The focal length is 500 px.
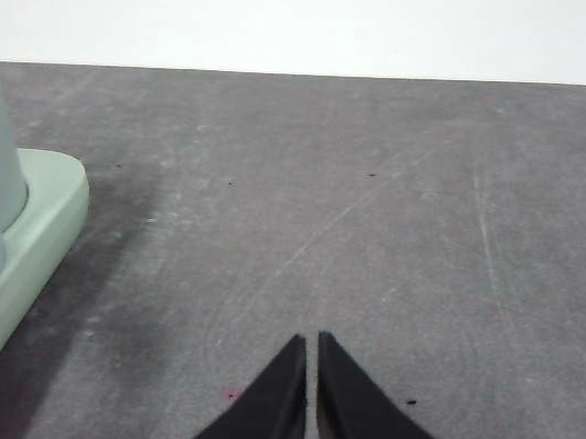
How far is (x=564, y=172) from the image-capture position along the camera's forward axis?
1.516 ft

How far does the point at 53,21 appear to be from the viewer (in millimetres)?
663

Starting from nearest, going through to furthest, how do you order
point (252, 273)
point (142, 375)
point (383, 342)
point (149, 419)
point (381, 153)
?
point (149, 419) < point (142, 375) < point (383, 342) < point (252, 273) < point (381, 153)

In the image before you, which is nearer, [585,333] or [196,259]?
[585,333]

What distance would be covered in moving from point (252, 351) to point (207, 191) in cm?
17.8

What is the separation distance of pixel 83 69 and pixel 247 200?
1.291 feet

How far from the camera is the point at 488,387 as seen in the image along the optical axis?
0.831ft

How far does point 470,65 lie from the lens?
67.5 centimetres

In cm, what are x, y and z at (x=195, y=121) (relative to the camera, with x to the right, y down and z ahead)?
(-10.3, -10.3, 53.6)

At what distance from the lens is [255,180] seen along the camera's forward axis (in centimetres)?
43.1

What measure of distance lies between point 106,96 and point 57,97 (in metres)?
0.052

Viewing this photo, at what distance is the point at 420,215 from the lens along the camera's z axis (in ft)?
1.289

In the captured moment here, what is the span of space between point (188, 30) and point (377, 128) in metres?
0.298

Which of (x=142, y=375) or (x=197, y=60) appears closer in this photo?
(x=142, y=375)

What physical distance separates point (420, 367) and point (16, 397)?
0.201m

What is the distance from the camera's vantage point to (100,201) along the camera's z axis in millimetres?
394

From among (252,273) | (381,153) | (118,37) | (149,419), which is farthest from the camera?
(118,37)

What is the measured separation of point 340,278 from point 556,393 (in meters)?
0.136

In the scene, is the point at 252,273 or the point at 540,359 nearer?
the point at 540,359

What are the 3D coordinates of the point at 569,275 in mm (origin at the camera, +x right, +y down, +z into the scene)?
(186, 37, 332)

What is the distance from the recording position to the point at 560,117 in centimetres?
58.4

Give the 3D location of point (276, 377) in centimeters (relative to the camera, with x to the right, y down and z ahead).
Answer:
(-0.3, 3.1, 9.7)

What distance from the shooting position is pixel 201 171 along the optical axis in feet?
1.448
